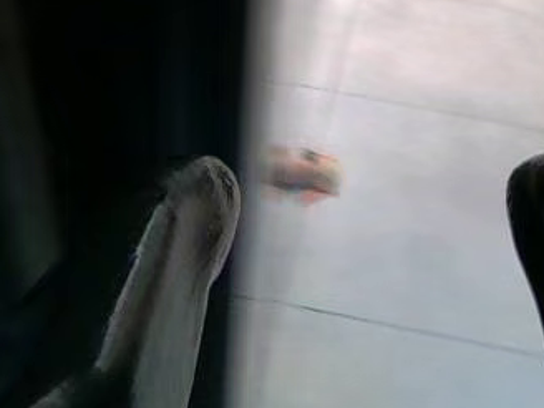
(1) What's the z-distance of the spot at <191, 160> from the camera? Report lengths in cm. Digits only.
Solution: 9.9
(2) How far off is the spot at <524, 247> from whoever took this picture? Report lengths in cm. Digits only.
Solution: 9.9
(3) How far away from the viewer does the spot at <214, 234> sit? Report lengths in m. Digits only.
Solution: 0.096
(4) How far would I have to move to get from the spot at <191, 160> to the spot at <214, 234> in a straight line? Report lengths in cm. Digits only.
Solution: 1.2
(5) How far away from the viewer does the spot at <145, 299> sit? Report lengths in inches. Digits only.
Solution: 2.7
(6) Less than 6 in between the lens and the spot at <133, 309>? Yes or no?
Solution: yes
